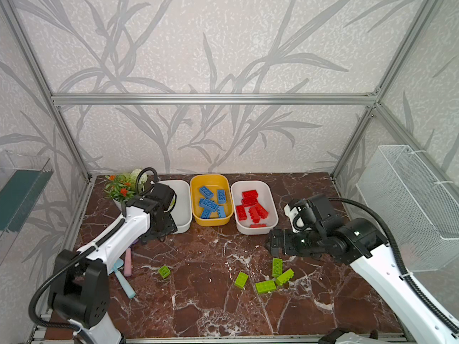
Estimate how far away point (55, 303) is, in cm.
47.6
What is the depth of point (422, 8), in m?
0.753
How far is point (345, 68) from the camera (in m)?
0.901
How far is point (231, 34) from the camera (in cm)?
82.1
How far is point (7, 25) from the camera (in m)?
0.757
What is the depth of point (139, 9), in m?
0.769
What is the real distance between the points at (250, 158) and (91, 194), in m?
0.738
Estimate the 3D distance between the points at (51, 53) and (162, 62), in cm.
36.0
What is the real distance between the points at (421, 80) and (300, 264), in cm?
69.5
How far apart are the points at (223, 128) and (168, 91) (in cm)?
26.7
